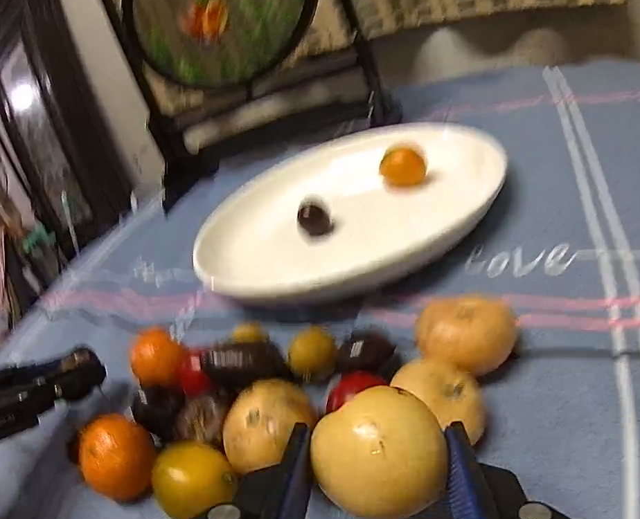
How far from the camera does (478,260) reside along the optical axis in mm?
244

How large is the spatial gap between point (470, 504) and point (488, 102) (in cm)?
50.2

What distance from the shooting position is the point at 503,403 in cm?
15.8

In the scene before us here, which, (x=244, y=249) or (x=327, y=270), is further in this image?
(x=244, y=249)

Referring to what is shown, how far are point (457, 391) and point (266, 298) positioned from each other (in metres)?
0.138

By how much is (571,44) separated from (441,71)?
36.0 cm

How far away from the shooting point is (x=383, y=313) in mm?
240

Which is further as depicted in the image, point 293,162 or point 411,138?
point 293,162

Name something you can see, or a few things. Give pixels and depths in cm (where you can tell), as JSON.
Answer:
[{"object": "plate", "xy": [428, 235]}, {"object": "pale yellow round fruit", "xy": [377, 452], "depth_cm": 9.4}]

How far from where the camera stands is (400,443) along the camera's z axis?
95mm

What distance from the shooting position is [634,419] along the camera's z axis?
121 millimetres

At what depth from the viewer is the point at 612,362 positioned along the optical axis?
14.6cm

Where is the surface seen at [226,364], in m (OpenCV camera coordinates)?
(-0.047, 0.050, 0.203)

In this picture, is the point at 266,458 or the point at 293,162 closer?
the point at 266,458

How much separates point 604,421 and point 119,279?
1.596ft

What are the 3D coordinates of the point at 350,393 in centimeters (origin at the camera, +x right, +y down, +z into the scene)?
(1.2, 5.5, 17.0)

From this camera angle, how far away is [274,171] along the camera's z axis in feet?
1.445

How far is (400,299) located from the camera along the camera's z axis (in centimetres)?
24.4
